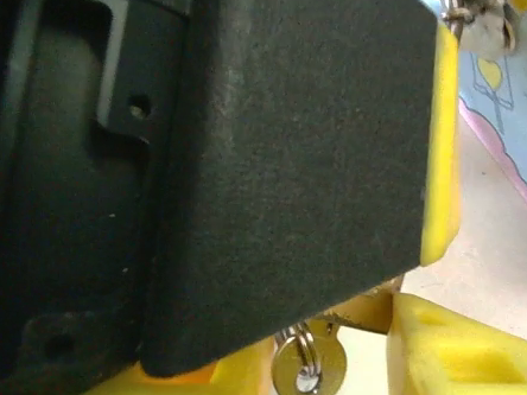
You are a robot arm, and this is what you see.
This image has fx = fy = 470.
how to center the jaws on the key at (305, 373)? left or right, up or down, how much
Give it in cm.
left: 0.4 cm, down: 0.1 cm
